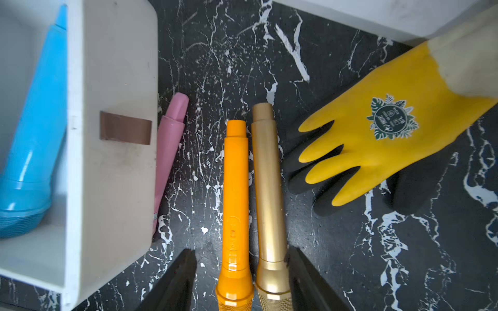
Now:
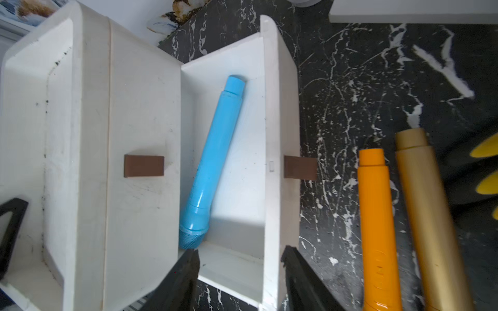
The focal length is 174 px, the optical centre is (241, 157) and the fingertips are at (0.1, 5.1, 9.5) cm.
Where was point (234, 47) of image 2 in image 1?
out of view
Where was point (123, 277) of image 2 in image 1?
out of view
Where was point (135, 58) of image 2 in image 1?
out of view
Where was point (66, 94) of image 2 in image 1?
out of view
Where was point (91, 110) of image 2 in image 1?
out of view
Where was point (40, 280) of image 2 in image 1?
out of view
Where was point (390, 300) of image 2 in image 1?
[238, 259]
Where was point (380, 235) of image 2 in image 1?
[234, 202]
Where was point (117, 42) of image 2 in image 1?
out of view
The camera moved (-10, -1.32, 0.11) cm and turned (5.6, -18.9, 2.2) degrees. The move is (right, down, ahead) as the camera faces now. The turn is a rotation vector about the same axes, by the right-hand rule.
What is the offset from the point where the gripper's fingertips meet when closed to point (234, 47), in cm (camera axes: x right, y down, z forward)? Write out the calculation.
In image 1: out of view, so can't triangulate
Depth by eye ≈ 18.3 cm
Right of the camera ≈ -0.8 cm
Down from the camera ≈ -10.8 cm
Offset = (right, down, depth) - fingertips = (-0.8, -10.8, 18.3) - (0.1, 5.1, 9.5) = (-0.9, -15.9, 8.8) cm
Between the fingers? no
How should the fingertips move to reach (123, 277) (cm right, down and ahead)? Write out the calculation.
In image 1: out of view, so can't triangulate
Depth by eye ≈ 16.1 cm
Right of the camera ≈ -10.9 cm
Down from the camera ≈ 10.3 cm
Offset = (right, down, depth) - fingertips = (-10.9, 10.3, 16.1) - (0.1, 5.1, 9.5) = (-11.0, 5.2, 6.6) cm
Between the fingers? no
